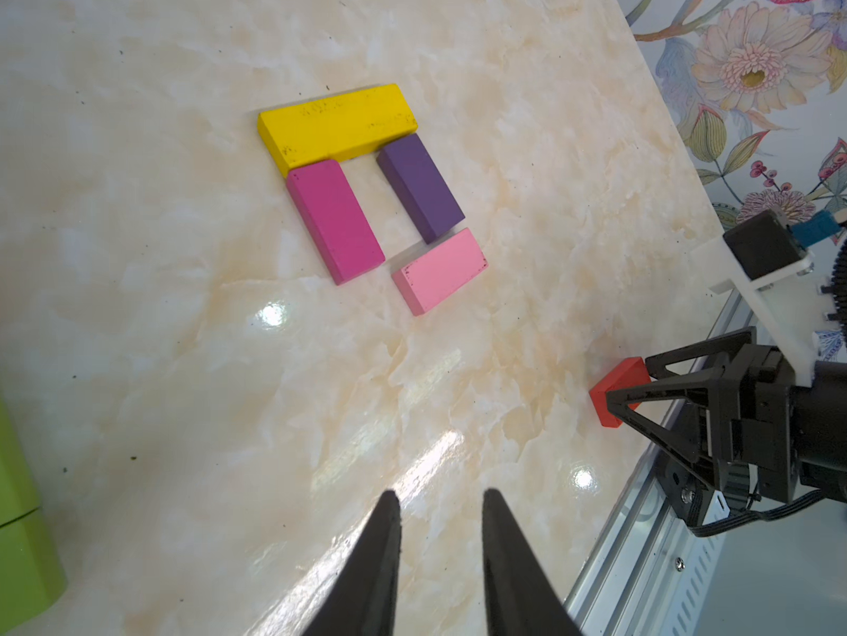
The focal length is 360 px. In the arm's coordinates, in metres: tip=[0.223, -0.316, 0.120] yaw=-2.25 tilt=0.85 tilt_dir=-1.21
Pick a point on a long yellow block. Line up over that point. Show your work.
Long yellow block: pixel (340, 126)
Going straight down, the gripper lands at: (340, 459)
Error right in the image ≈ -0.016 m
Error up in the image ≈ 0.170 m
Image right, in the arm's axes = (cos(yaw), sin(yaw)) = (cos(-2.25), sin(-2.25)) = (-0.628, -0.778)
Image up, in the arm's axes = (-sin(yaw), cos(yaw)) = (0.778, -0.628)
Move = error right × image right + error up × image up = -0.016 × (-0.628, -0.778) + 0.170 × (0.778, -0.628) = (0.142, -0.094) m
Target = tip + move = (0.223, -0.316) + (0.142, -0.094) = (0.365, -0.410) m
Distance to move = √(0.142² + (-0.094)²) = 0.170 m
Lined up already (within 0.02 m)? 0.170 ≥ 0.02, so no
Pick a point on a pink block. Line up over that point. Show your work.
Pink block: pixel (340, 230)
Going straight down, the gripper lands at: (340, 459)
Error right in the image ≈ -0.012 m
Error up in the image ≈ 0.111 m
Image right, in the arm's axes = (cos(yaw), sin(yaw)) = (cos(-2.25), sin(-2.25)) = (-0.628, -0.778)
Image up, in the arm's axes = (-sin(yaw), cos(yaw)) = (0.778, -0.628)
Move = error right × image right + error up × image up = -0.012 × (-0.628, -0.778) + 0.111 × (0.778, -0.628) = (0.094, -0.060) m
Target = tip + move = (0.223, -0.316) + (0.094, -0.060) = (0.317, -0.376) m
Distance to move = √(0.094² + (-0.060)²) = 0.112 m
Lined up already (within 0.02 m)? 0.112 ≥ 0.02, so no
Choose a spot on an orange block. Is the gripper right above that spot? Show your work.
Orange block: pixel (629, 374)
Going straight down, the gripper lands at: (340, 459)
Error right in the image ≈ 0.230 m
Error up in the image ≈ 0.048 m
Image right, in the arm's axes = (cos(yaw), sin(yaw)) = (cos(-2.25), sin(-2.25)) = (-0.628, -0.778)
Image up, in the arm's axes = (-sin(yaw), cos(yaw)) = (0.778, -0.628)
Move = error right × image right + error up × image up = 0.230 × (-0.628, -0.778) + 0.048 × (0.778, -0.628) = (-0.107, -0.209) m
Target = tip + move = (0.223, -0.316) + (-0.107, -0.209) = (0.116, -0.525) m
Distance to move = √((-0.107)² + (-0.209)²) = 0.235 m
Lined up (within 0.02 m)? 0.235 ≥ 0.02, so no
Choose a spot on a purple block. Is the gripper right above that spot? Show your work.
Purple block: pixel (424, 195)
Going straight down, the gripper lands at: (340, 459)
Error right in the image ≈ 0.038 m
Error up in the image ≈ 0.145 m
Image right, in the arm's axes = (cos(yaw), sin(yaw)) = (cos(-2.25), sin(-2.25)) = (-0.628, -0.778)
Image up, in the arm's axes = (-sin(yaw), cos(yaw)) = (0.778, -0.628)
Move = error right × image right + error up × image up = 0.038 × (-0.628, -0.778) + 0.145 × (0.778, -0.628) = (0.089, -0.121) m
Target = tip + move = (0.223, -0.316) + (0.089, -0.121) = (0.312, -0.437) m
Distance to move = √(0.089² + (-0.121)²) = 0.150 m
Lined up (within 0.02 m)? 0.150 ≥ 0.02, so no
